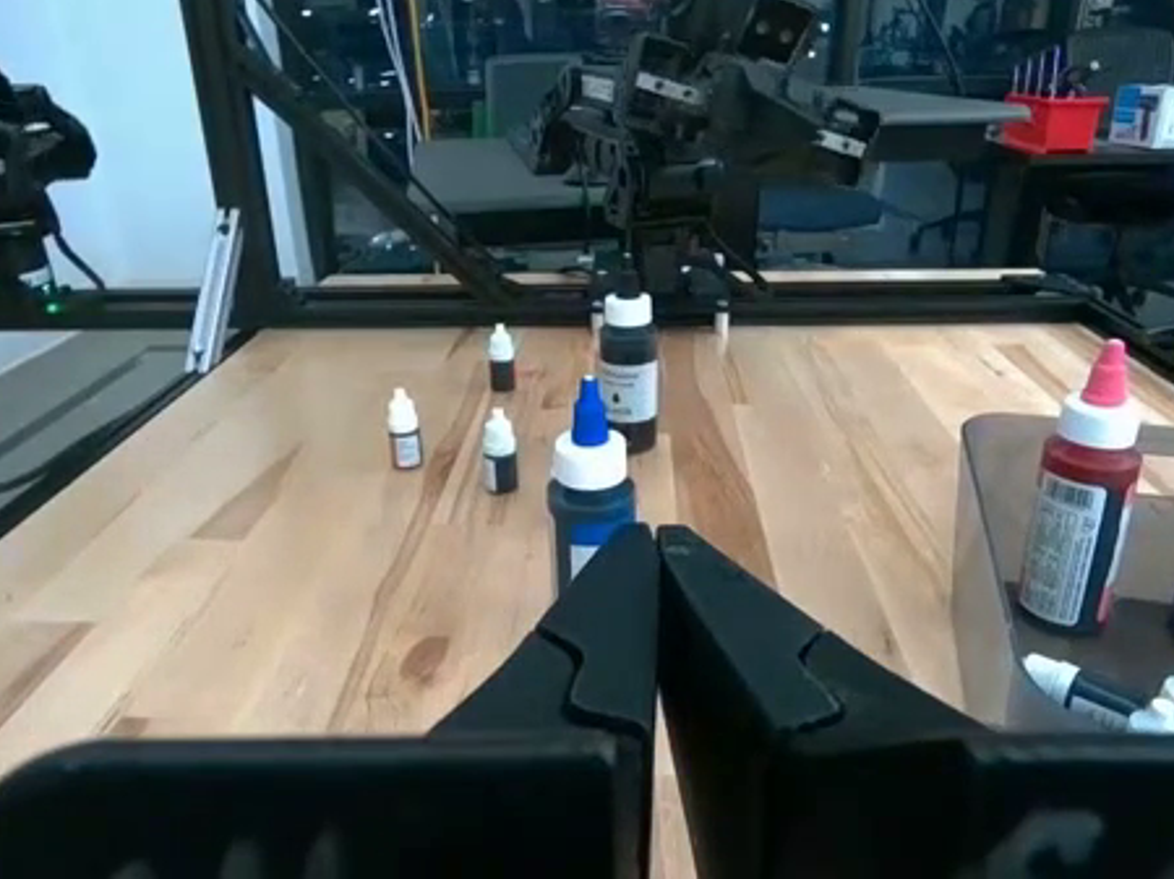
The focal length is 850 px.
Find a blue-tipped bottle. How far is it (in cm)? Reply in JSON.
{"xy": [593, 489], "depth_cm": 31.4}
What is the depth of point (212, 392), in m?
0.64
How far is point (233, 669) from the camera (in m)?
0.35
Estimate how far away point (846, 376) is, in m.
0.63
